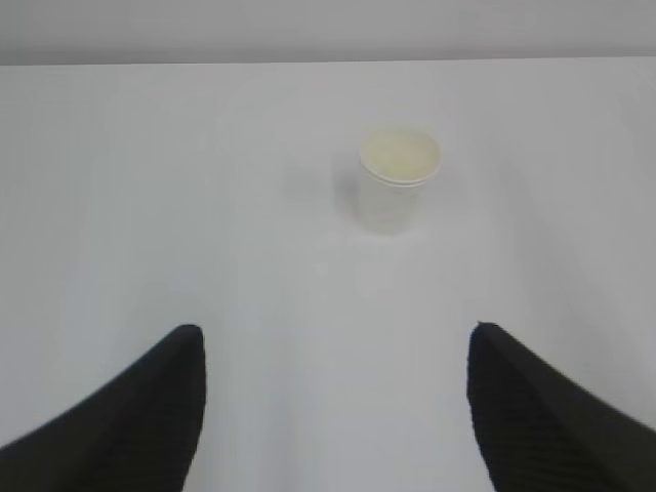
[request] For alignment with the white paper cup, is a rightward move of the end effector required?
[reply] yes
[request] What's the remaining forward stroke to the white paper cup? In centimeters, please. Use a full sentence.
[reply] In the pointing direction, the distance still to close between the jaws and the white paper cup is 35.4 cm.
